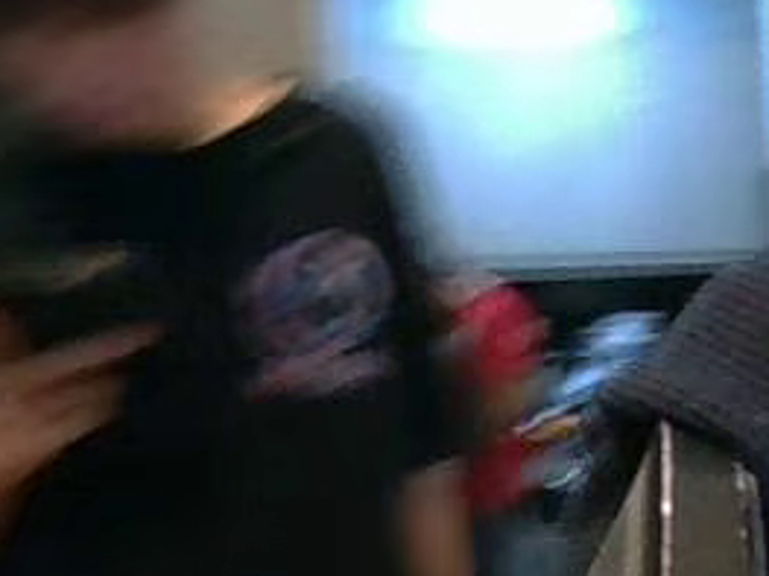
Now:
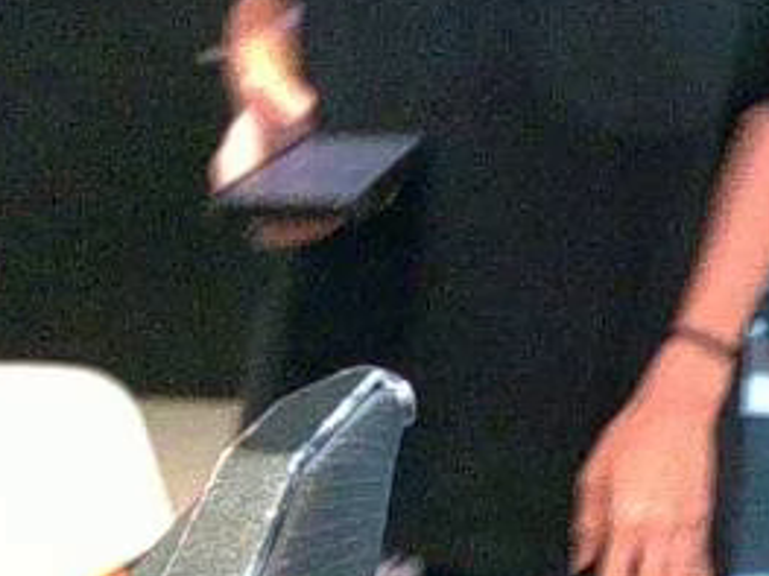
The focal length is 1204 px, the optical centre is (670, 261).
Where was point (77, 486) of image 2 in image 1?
out of view
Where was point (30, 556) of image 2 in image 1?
out of view
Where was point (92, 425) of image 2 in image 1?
out of view
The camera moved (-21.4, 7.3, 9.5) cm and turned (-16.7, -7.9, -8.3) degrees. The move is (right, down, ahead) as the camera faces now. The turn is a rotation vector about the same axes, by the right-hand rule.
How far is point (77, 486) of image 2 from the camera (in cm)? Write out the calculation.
Same point in image 1: out of view, so can't triangulate
Depth by eye ≈ 89.6 cm
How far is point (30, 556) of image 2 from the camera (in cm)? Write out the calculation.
Same point in image 1: out of view, so can't triangulate
Depth by eye ≈ 87.3 cm
